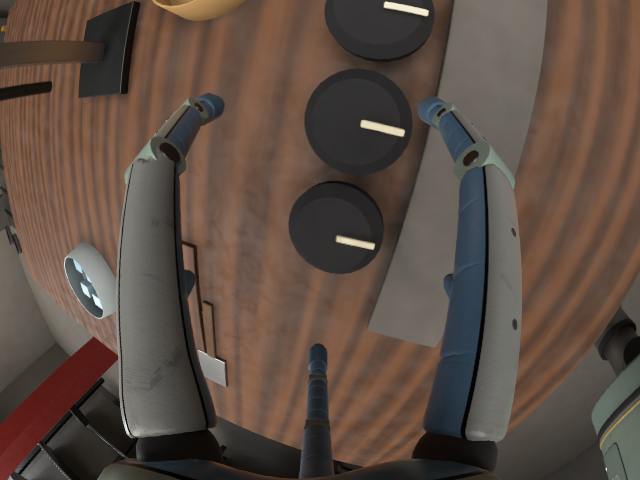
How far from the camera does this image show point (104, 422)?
3.119 metres

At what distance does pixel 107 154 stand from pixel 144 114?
0.120 metres

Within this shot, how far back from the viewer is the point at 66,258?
1.442 feet

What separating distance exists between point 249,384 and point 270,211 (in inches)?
13.86

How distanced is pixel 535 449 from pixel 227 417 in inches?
114.69

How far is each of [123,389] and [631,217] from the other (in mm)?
432

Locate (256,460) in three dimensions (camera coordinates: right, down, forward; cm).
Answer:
(-83.7, 290.7, 283.7)

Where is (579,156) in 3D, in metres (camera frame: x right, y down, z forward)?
(0.263, -0.085, 0.189)

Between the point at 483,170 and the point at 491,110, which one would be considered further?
the point at 491,110

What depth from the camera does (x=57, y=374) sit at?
1.380m

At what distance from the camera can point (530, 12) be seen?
13.8cm

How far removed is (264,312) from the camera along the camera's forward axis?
1.230 ft

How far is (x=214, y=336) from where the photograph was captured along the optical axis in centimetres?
42.8

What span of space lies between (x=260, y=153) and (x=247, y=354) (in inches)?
12.65

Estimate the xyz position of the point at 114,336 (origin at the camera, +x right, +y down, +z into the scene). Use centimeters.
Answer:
(-56.6, 26.6, 59.7)

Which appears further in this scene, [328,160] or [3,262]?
[3,262]

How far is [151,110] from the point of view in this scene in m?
0.296

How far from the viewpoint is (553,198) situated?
215mm

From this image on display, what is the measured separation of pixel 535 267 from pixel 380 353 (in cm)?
22.5

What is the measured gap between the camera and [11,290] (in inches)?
119.41

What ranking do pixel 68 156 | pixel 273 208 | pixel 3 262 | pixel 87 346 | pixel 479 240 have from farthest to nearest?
pixel 3 262 > pixel 87 346 > pixel 68 156 > pixel 273 208 > pixel 479 240

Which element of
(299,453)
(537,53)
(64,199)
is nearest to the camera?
(537,53)

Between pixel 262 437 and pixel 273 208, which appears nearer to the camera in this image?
pixel 273 208
